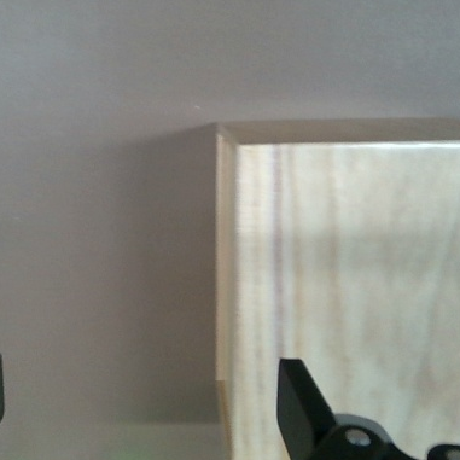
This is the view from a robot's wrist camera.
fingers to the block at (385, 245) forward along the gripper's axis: 19.2 centimetres
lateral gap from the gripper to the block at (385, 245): right by 17.3 centimetres
